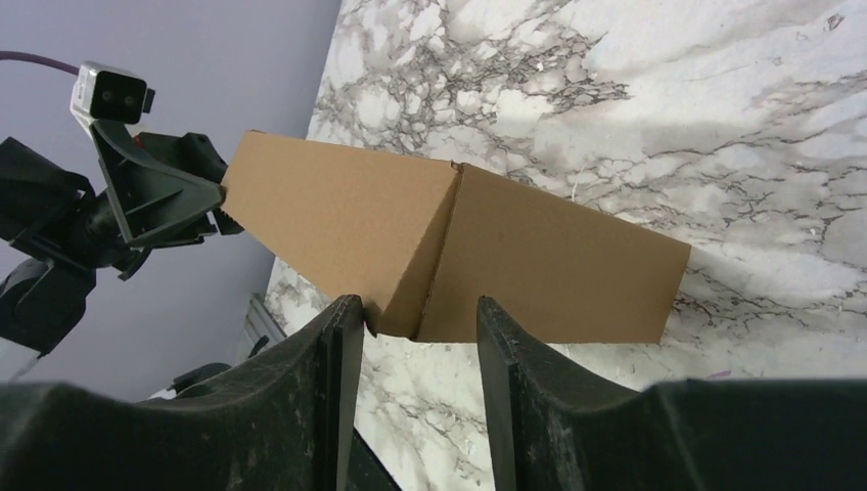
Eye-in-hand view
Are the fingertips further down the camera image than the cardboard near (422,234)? Yes.
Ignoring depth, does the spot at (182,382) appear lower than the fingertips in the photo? Yes.
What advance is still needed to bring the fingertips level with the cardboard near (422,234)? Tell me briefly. Still 12 mm.
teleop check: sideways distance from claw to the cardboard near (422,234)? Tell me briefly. Roughly 1 mm to the right.
